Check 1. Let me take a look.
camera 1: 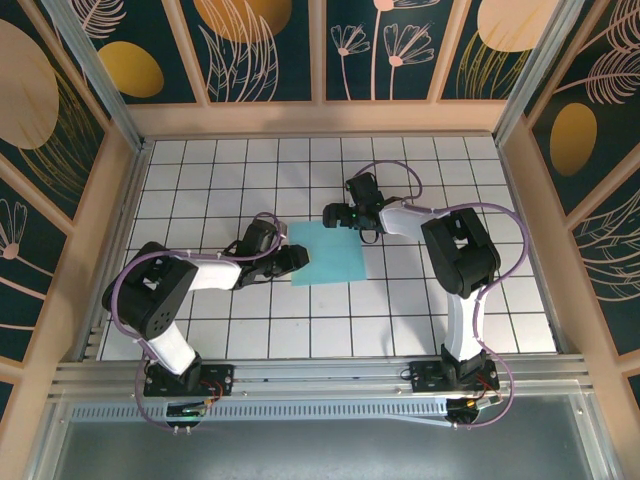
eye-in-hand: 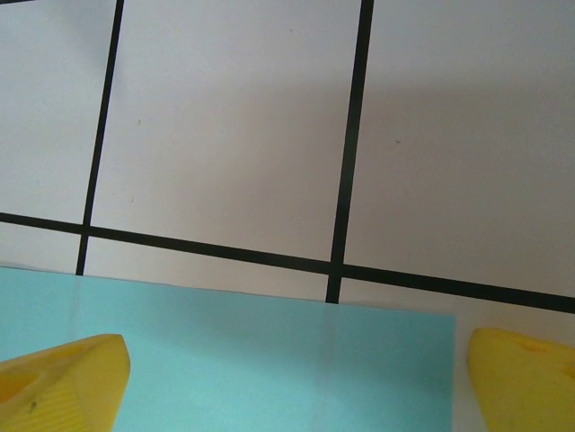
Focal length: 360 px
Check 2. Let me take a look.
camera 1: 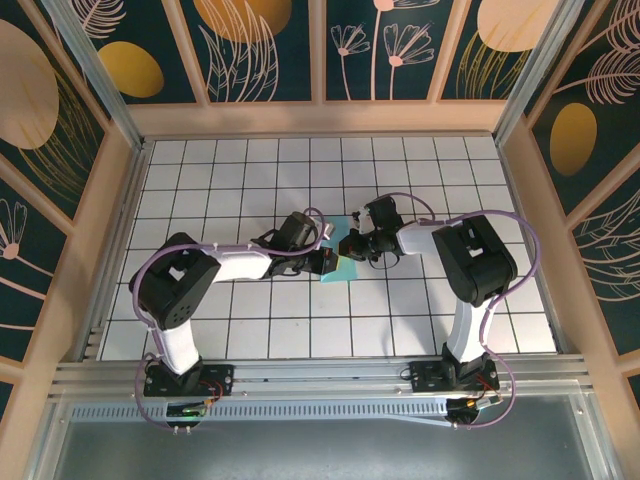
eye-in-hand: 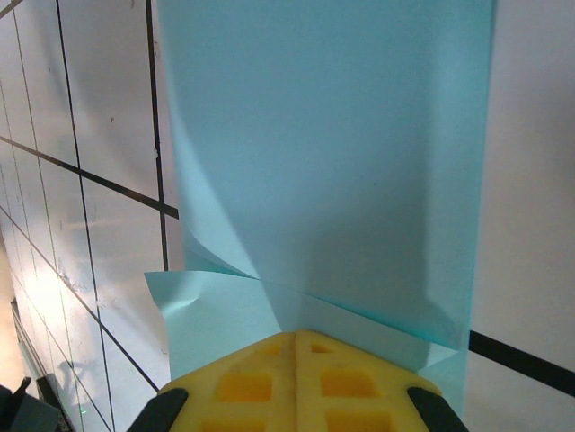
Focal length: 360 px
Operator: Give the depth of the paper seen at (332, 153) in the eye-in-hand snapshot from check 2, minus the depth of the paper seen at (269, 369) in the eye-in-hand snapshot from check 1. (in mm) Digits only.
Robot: -36
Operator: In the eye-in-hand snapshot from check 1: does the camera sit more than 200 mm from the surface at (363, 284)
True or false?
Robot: False
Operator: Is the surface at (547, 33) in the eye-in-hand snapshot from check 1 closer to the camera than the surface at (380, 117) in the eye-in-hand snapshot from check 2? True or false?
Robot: False
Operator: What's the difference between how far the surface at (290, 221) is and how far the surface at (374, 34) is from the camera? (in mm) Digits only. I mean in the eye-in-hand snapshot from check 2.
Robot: 24
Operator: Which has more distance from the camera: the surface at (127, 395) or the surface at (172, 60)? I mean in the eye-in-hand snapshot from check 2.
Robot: surface at (127, 395)
